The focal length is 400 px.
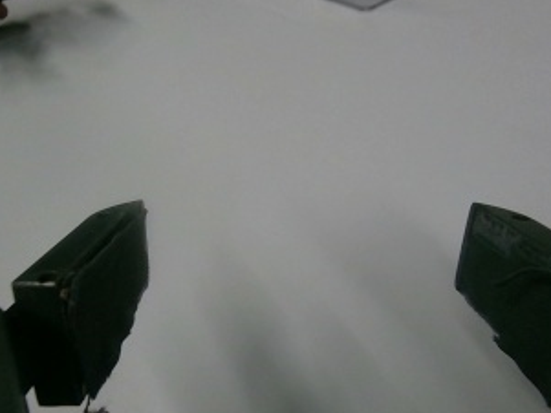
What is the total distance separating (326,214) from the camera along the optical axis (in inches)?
7.08

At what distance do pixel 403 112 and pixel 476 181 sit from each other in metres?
0.060

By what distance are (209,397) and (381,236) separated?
3.58 inches

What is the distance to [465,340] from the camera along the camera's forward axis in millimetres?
135

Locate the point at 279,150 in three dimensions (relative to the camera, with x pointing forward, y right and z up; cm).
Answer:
(21.4, 0.2, 3.0)

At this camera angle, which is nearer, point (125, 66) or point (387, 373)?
point (387, 373)

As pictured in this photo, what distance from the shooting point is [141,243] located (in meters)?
0.087

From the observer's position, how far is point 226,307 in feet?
0.514

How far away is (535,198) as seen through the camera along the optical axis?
16.9 centimetres

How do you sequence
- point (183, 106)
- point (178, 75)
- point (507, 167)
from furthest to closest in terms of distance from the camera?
point (178, 75) → point (183, 106) → point (507, 167)

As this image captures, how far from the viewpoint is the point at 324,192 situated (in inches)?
7.43

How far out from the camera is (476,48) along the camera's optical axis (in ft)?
0.818

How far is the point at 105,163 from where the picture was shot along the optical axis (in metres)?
0.230

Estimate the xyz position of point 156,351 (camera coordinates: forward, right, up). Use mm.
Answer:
(149, -45, -55)

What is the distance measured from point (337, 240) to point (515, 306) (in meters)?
0.094

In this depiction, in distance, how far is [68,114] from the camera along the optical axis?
27.5cm

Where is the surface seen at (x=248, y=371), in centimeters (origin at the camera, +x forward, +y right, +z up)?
(13.9, -1.0, -5.8)

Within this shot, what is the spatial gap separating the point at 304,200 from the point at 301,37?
162mm

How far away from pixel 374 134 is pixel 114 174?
145mm

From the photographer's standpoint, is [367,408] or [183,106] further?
[183,106]

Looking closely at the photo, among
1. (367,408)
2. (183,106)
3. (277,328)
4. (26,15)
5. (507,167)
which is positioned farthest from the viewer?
(26,15)

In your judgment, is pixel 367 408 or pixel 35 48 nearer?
pixel 367 408

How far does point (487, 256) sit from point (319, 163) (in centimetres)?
12.4
